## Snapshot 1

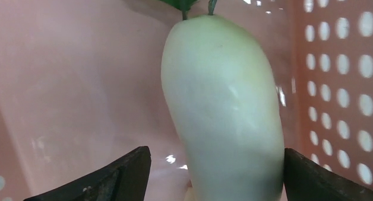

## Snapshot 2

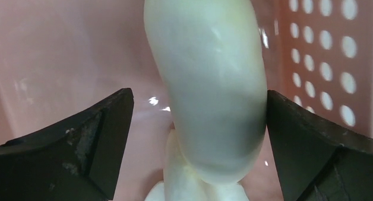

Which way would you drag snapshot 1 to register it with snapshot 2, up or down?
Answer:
up
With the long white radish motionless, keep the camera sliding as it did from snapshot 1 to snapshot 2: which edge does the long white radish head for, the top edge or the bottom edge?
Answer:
the top edge
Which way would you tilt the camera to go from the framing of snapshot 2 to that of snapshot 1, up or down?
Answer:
up
